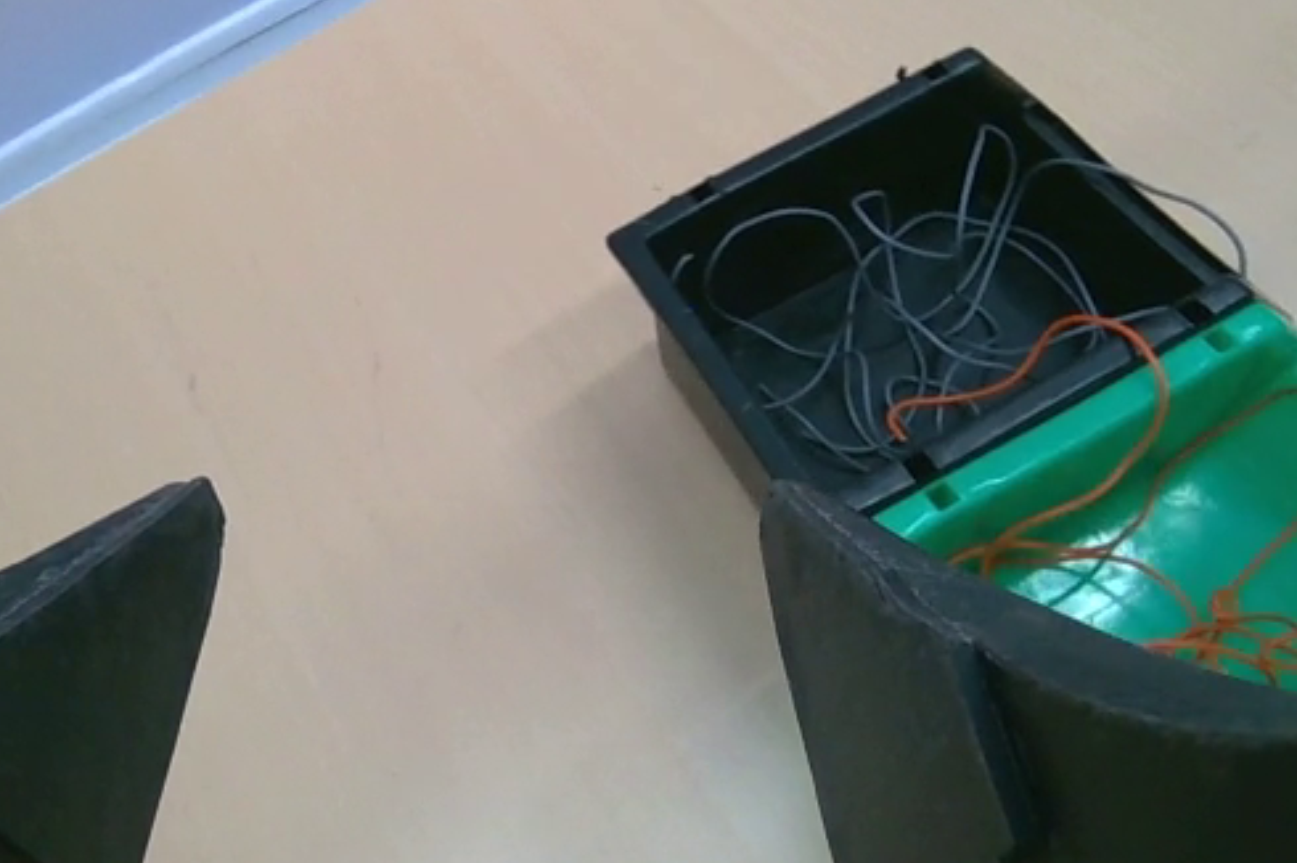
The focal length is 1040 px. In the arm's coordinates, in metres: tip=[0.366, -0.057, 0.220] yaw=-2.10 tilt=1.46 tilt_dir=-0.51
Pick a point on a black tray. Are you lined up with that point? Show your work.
Black tray: pixel (903, 141)
Going straight down, the gripper lands at: (640, 793)
Error right in the picture ≈ 0.109 m
Error up in the picture ≈ 0.194 m
Picture right, in the arm's axes = (cos(yaw), sin(yaw)) = (cos(-2.10), sin(-2.10)) = (-0.505, -0.863)
Picture up, in the arm's axes = (-sin(yaw), cos(yaw)) = (0.863, -0.505)
Move = error right * picture right + error up * picture up = 0.109 * (-0.505, -0.863) + 0.194 * (0.863, -0.505) = (0.112, -0.192) m
New position = tip + move = (0.366, -0.057) + (0.112, -0.192) = (0.478, -0.249) m
Distance to move = sqrt(0.112^2 + (-0.192)^2) = 0.222 m
Lined up (within 0.02 m)? 0.222 >= 0.02, so no
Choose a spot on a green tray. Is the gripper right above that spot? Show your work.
Green tray: pixel (1245, 485)
Going straight down, the gripper lands at: (640, 793)
Error right in the picture ≈ 0.198 m
Error up in the picture ≈ 0.081 m
Picture right, in the arm's axes = (cos(yaw), sin(yaw)) = (cos(-2.10), sin(-2.10)) = (-0.505, -0.863)
Picture up, in the arm's axes = (-sin(yaw), cos(yaw)) = (0.863, -0.505)
Move = error right * picture right + error up * picture up = 0.198 * (-0.505, -0.863) + 0.081 * (0.863, -0.505) = (-0.030, -0.212) m
New position = tip + move = (0.366, -0.057) + (-0.030, -0.212) = (0.336, -0.269) m
Distance to move = sqrt((-0.030)^2 + (-0.212)^2) = 0.214 m
Lined up (within 0.02 m)? 0.214 >= 0.02, so no
